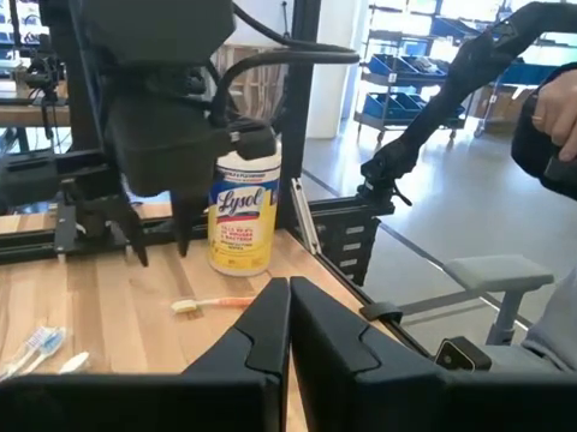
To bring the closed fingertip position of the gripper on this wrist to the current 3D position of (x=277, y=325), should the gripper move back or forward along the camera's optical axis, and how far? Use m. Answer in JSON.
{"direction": "back", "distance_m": 0.036}

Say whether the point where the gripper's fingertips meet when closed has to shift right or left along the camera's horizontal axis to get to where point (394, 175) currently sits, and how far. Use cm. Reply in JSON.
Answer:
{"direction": "right", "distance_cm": 22.7}

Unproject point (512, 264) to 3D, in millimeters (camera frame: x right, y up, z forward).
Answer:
(491, -107, 892)

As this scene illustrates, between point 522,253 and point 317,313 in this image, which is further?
point 522,253

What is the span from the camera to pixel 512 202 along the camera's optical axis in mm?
3638

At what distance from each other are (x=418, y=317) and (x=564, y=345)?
128.0 cm

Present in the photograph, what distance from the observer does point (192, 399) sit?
3.4 centimetres

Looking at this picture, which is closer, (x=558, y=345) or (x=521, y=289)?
(x=558, y=345)

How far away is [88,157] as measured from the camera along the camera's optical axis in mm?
240

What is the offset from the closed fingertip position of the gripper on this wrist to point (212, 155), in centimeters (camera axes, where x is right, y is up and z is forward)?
(-4.4, 5.4, 10.8)

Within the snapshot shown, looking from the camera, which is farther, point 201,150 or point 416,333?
point 416,333

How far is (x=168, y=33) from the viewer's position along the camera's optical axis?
6.45 inches

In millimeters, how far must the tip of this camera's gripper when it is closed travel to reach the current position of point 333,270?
572

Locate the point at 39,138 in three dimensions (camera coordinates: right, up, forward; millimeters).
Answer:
(-1680, 524, 2479)

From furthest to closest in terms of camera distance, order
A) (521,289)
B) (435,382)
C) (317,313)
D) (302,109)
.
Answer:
(521,289), (302,109), (317,313), (435,382)

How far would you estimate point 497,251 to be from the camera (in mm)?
2732

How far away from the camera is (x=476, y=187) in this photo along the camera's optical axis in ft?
12.77

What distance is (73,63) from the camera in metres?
0.42

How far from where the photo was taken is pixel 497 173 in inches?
174.51

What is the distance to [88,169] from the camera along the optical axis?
0.24 metres

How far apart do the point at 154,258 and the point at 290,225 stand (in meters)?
0.28

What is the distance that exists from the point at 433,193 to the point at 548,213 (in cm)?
93.3

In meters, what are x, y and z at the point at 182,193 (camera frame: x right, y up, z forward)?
(-0.062, 0.013, 0.222)

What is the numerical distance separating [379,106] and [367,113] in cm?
20.0

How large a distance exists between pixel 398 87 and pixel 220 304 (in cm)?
474.5

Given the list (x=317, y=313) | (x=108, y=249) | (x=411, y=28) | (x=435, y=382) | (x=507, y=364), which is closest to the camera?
(x=435, y=382)

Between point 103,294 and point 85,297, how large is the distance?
0.02m
